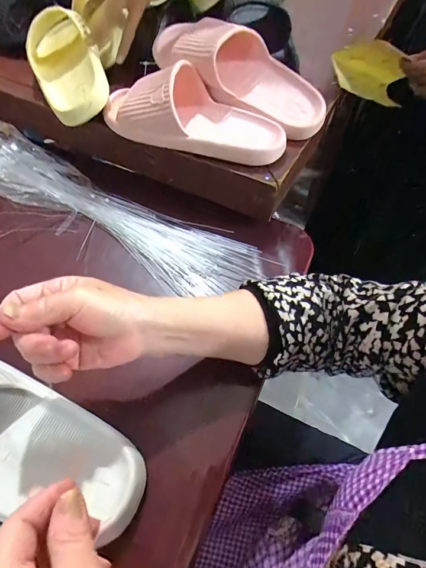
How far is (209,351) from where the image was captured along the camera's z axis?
0.315m

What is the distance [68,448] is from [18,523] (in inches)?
4.83

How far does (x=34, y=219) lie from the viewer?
479 mm

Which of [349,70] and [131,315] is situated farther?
[349,70]

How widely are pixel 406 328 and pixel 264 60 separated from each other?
409 millimetres

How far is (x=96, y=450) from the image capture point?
0.299m

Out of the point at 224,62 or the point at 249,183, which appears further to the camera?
the point at 224,62

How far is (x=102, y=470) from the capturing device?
0.958 feet

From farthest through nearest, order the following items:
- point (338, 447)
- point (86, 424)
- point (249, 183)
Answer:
point (338, 447), point (249, 183), point (86, 424)

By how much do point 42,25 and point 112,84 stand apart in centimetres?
11.3

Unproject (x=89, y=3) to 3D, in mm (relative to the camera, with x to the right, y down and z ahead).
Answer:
(-183, -416, 505)

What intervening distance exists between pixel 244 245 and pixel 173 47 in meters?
0.291

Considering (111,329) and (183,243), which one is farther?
(183,243)

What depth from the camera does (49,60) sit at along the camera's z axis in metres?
0.532

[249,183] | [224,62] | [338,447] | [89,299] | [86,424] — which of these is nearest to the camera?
[89,299]

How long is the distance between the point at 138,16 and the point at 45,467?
58.3 cm

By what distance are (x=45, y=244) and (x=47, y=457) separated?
268 millimetres

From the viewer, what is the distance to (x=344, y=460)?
1.701ft

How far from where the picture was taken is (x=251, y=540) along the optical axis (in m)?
0.458

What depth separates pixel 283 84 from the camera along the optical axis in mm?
475

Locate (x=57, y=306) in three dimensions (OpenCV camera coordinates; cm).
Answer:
(-11.5, 1.6, 25.1)

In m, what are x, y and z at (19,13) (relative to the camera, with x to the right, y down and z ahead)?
(-0.338, -0.470, 0.594)

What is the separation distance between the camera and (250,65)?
475 mm
